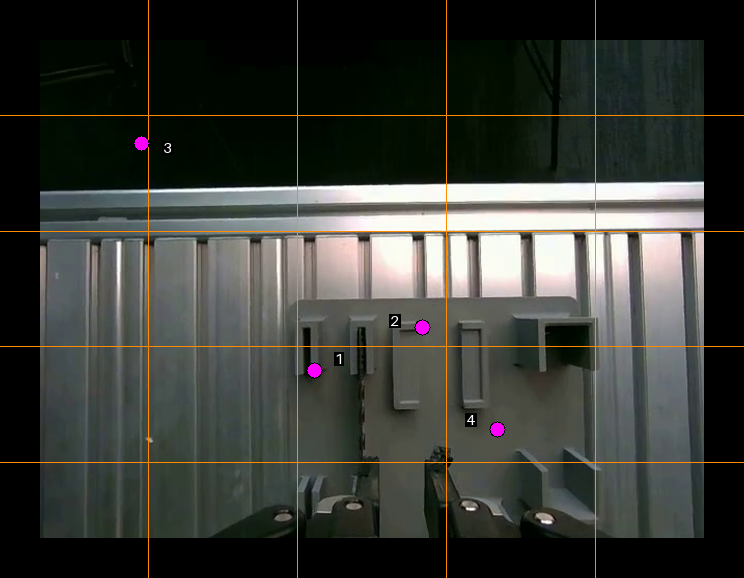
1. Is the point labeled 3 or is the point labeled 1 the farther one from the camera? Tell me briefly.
Farther: the point labeled 3
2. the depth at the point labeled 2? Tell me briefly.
Looks like 291 millimeters.
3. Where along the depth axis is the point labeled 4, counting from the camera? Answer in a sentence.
Its depth is about 291 millimeters.
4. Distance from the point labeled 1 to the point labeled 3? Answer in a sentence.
It's about 1134 millimeters.
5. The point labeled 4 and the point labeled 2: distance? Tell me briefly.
Estimated: 90 millimeters.
